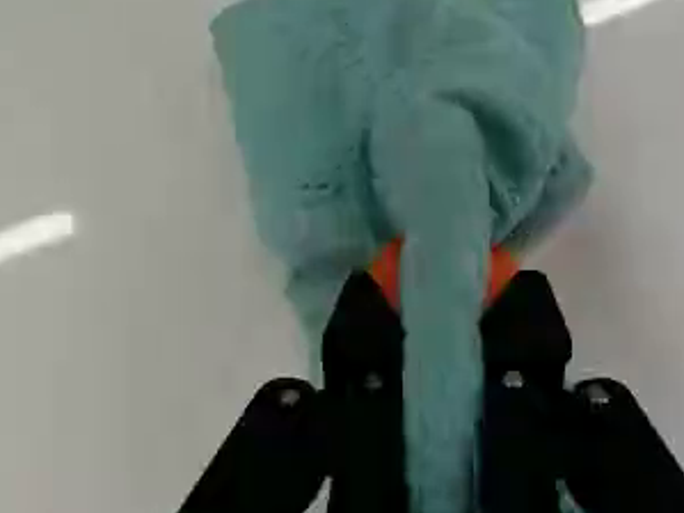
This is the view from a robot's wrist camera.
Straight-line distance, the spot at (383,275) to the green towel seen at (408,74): five centimetres.
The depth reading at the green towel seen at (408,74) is fourteen centimetres.
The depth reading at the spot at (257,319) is twenty-two centimetres.
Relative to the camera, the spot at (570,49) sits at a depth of fifteen centimetres.
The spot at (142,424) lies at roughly twenty-three centimetres from the camera.
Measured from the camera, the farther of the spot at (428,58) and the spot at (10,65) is the spot at (10,65).
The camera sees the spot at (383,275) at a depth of thirteen centimetres.
